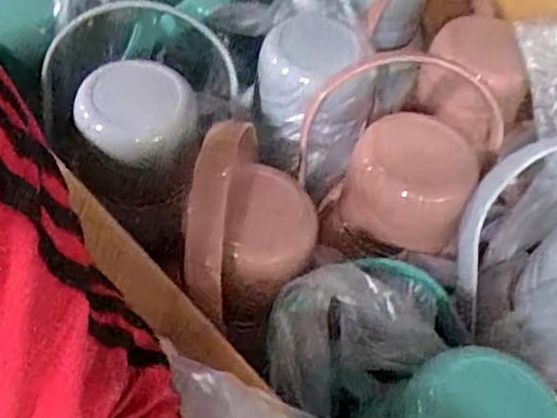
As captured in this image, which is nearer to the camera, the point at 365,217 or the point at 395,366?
the point at 395,366

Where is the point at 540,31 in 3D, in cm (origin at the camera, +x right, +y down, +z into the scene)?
(19.9, -13.5, 52.3)

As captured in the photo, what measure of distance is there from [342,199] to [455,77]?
0.14 metres

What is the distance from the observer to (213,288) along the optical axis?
449mm

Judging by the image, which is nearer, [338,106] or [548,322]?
[548,322]

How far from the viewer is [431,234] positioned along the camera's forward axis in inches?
20.97

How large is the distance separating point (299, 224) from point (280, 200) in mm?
23

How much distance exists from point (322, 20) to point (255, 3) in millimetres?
68

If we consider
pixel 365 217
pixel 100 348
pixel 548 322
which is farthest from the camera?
pixel 365 217

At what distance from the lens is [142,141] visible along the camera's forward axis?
522 mm

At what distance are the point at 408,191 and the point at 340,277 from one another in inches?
3.88

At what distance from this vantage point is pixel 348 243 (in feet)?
1.92

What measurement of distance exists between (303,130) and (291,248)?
17.0 centimetres

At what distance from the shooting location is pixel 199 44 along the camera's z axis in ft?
2.03

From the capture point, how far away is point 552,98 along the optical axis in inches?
21.05

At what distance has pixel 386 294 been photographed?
470 mm

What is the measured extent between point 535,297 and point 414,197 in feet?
0.37

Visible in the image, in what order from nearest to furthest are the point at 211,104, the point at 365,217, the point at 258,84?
the point at 365,217 → the point at 258,84 → the point at 211,104

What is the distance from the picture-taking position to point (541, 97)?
54.7cm

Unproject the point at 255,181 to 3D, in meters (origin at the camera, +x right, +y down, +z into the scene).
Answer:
(-0.017, -0.020, 0.485)

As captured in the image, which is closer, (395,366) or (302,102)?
(395,366)

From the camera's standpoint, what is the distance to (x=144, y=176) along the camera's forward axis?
1.715 ft

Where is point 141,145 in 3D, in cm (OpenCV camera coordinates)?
(-10.9, -5.0, 52.1)
